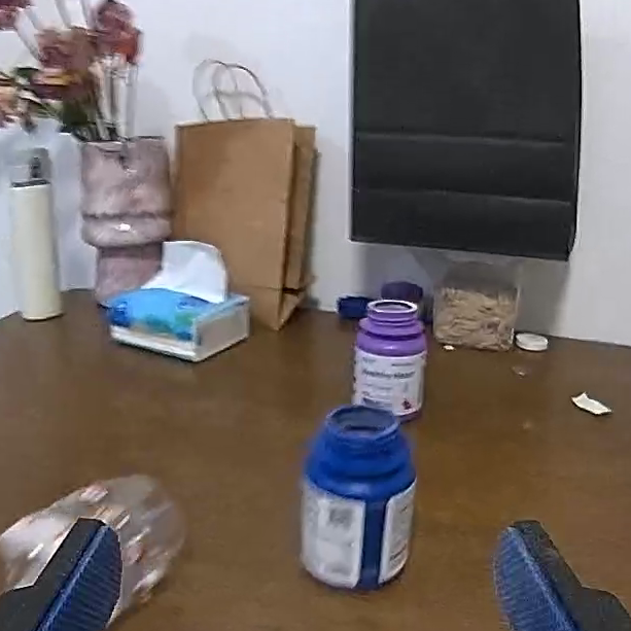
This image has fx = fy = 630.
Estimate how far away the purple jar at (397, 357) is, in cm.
54.4
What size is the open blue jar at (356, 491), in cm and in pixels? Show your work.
Physical size ≈ 10.8 cm
Opposite edges: (350, 591), (363, 405)
Size in the image = √((363 - 350)² + (591 - 405)²) = 186 px
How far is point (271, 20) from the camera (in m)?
0.765
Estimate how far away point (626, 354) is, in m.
0.724
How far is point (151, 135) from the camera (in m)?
0.879
